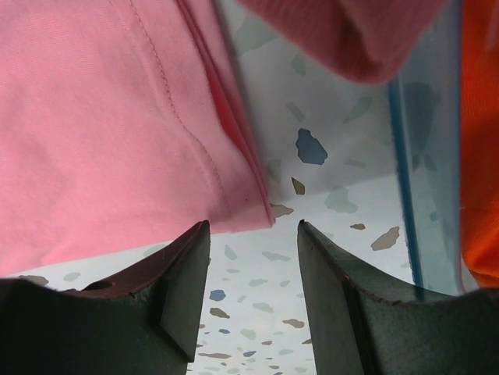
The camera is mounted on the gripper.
If someone looks at this photo as it is, which side, right or left, should they search for the fabric seen at (127, 148)?
left
If the camera swivels sideways, in which direction, left or right, is the cloth seen at (362, 39) lost before it is ever centred?
left
